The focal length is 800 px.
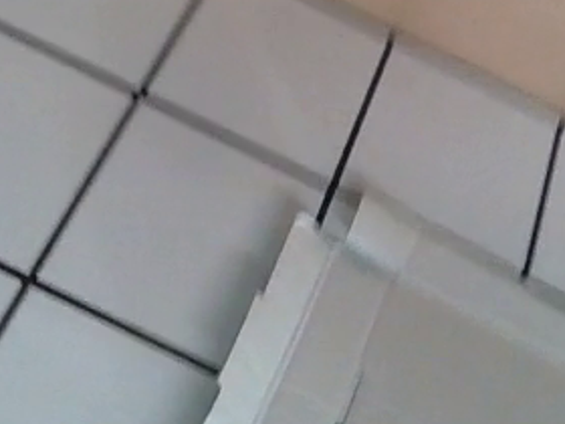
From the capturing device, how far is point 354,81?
402 millimetres

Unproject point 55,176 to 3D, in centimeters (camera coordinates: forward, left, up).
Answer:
(34.1, 9.8, 1.5)

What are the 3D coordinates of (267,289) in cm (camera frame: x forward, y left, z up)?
(34.7, 0.7, -3.3)

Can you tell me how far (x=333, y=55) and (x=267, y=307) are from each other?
0.454 feet

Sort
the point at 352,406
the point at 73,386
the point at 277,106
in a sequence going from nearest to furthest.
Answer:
the point at 73,386, the point at 352,406, the point at 277,106

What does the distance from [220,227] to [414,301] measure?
9.3 cm

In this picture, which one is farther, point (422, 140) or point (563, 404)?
point (422, 140)

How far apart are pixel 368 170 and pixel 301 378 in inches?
4.14

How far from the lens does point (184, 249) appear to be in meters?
0.34

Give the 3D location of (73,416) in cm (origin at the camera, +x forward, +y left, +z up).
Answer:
(30.7, 7.9, -7.7)

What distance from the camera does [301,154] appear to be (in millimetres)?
377

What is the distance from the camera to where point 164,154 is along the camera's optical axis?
359 millimetres

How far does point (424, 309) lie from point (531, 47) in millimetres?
140

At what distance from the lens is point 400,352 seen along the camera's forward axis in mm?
353

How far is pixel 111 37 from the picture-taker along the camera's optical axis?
0.37 metres

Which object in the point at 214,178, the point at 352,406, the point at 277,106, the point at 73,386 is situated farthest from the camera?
the point at 277,106

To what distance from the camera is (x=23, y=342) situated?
0.31m

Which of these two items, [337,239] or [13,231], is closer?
[13,231]

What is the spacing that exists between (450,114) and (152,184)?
0.16m

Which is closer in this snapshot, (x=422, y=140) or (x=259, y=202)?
(x=259, y=202)

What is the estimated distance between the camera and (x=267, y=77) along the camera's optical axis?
388 mm

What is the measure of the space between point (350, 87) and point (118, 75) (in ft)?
0.38

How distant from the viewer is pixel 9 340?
311mm
